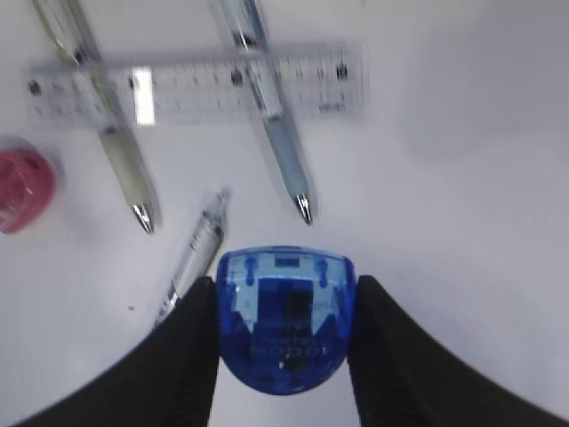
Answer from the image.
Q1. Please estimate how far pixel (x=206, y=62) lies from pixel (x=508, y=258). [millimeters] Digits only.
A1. 184

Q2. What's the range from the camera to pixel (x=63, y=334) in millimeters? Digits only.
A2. 258

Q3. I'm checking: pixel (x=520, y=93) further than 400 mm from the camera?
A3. no

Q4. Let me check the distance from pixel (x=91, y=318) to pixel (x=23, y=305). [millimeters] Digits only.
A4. 41

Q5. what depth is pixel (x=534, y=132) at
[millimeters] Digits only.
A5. 217

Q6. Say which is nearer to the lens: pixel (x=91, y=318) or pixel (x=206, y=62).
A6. pixel (x=206, y=62)

